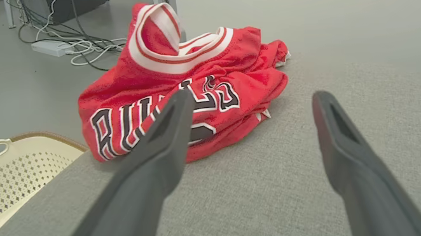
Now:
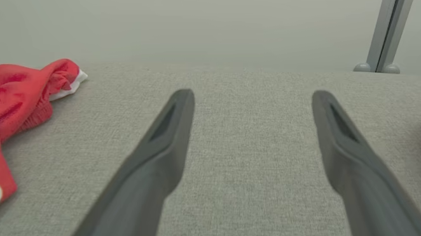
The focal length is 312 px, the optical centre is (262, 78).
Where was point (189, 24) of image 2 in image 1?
[356, 28]
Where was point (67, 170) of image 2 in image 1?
[298, 112]
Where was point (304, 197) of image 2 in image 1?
out of view
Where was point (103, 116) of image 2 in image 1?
[313, 83]
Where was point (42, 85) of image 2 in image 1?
[276, 54]
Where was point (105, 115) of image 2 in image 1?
[314, 83]
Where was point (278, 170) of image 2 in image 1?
out of view
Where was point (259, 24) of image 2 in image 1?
out of view
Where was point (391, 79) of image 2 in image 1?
out of view
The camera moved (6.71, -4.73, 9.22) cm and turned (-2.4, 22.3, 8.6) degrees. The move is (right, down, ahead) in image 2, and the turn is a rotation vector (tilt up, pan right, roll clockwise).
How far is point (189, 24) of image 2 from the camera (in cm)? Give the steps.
Same point in image 1: (356, 28)
Lens distortion: small
With the camera's turn undone = (356, 28) rotated by (2.4, -22.3, -8.6) degrees = (223, 12)
Parallax in x = 223 − 189 = 34 px
Pixels from centre = 223 − 262 = -39 px
Depth = (focal length × move right − pixels from centre × move ahead) / parallax = (312 × 6.71 − (-39) × 9.22) / 34 = (2093.52 − (-359.58)) / 34 = 2453.1 / 34 = 72.1 cm
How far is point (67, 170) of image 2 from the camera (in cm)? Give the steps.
Same point in image 1: (298, 112)
Lens distortion: small
With the camera's turn undone = (298, 112) rotated by (2.4, -22.3, -8.6) degrees = (179, 103)
Parallax in x = 179 − 67 = 112 px
Pixels from centre = 179 − 262 = -83 px
Depth = (focal length × move right − pixels from centre × move ahead) / parallax = (312 × 6.71 − (-83) × 9.22) / 112 = (2093.52 − (-765.26)) / 112 = 2858.78 / 112 = 25.5 cm
